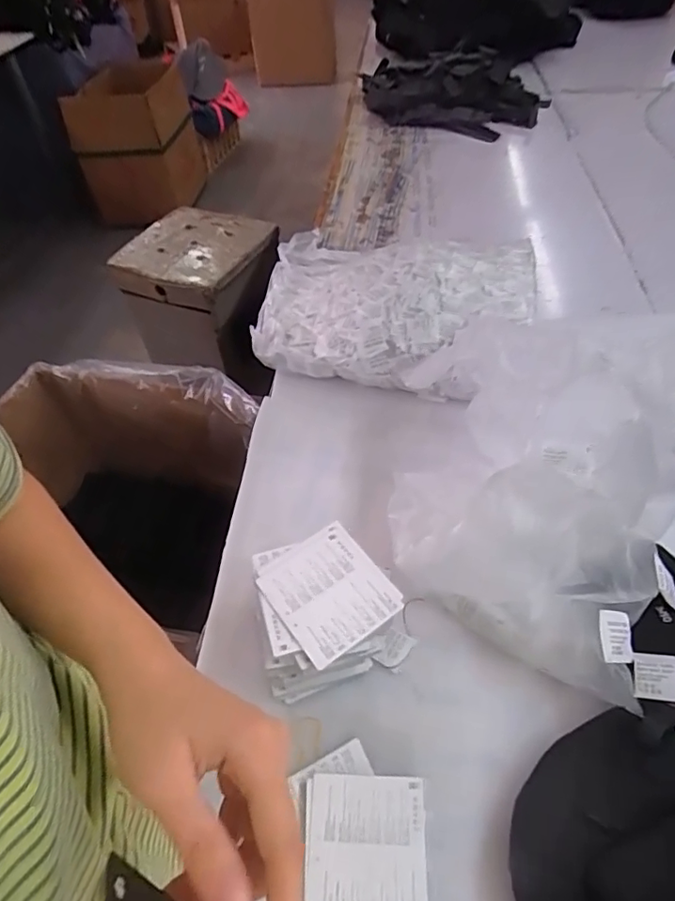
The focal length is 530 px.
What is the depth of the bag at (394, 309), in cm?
82.4
